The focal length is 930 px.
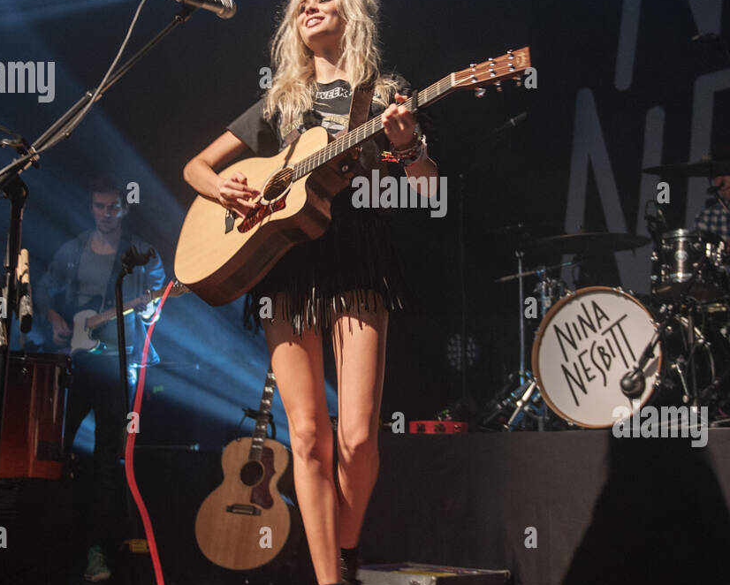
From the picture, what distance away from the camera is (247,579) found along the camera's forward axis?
188 inches

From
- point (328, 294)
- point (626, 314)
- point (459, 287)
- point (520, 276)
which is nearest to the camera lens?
point (328, 294)

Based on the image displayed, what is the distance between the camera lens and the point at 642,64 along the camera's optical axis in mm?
6776

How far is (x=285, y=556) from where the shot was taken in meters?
4.77

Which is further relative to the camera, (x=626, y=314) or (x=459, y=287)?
(x=459, y=287)

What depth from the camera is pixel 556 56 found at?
7099 millimetres

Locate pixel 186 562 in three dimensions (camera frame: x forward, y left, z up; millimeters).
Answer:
(5187, 967, -1466)

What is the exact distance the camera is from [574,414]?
470 cm

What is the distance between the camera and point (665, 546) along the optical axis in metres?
3.27

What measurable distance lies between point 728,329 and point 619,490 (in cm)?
239

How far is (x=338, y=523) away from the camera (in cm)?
277

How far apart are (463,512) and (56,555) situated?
1637 mm

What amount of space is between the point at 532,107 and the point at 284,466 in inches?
148

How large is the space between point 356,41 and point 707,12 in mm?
4323

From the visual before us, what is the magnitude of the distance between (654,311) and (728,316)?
492 mm

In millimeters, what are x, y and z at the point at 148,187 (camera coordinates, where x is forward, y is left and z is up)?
(6830, 1585, 772)

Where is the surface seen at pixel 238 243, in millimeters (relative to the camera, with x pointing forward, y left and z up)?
(2935, 399, 156)

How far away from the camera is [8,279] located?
2558 millimetres

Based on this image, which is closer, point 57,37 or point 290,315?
point 290,315

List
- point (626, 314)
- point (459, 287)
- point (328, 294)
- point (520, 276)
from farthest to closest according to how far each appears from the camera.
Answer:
point (459, 287), point (520, 276), point (626, 314), point (328, 294)

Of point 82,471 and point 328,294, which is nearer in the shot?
point 328,294

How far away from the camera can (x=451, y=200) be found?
22.9ft

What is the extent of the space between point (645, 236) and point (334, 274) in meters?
3.74
